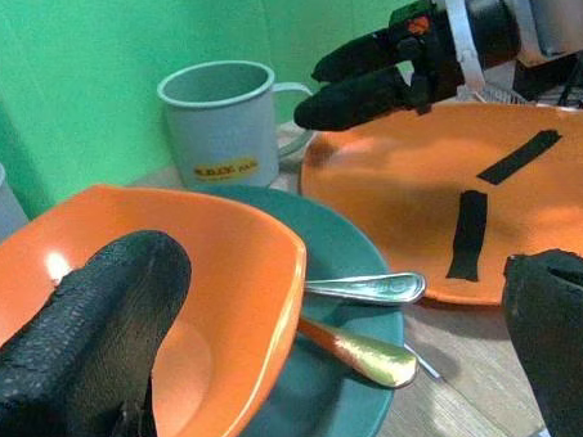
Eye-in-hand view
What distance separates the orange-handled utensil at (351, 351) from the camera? Maybe 0.227 metres.
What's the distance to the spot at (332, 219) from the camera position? Close to 0.301 metres.
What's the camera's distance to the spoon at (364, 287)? 0.255 metres, roughly.
